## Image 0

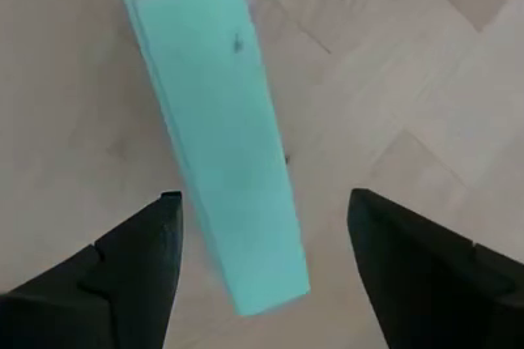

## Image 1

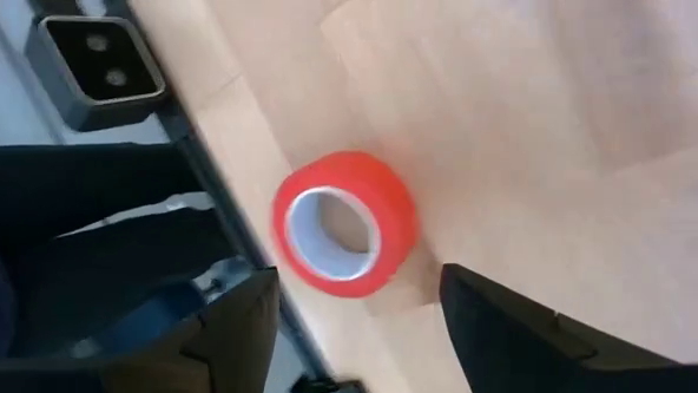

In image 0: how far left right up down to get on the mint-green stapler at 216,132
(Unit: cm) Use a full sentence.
The sideways and vertical offset from the gripper's axis to the mint-green stapler at 216,132 is 1.3 centimetres left and 1.4 centimetres up.
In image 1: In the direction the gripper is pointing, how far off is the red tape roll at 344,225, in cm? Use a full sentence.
In the gripper's forward direction, the gap from the tips to the red tape roll at 344,225 measures 7.7 centimetres.
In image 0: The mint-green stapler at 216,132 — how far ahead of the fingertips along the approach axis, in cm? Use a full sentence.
The axial distance from the jaws to the mint-green stapler at 216,132 is 1.6 centimetres.
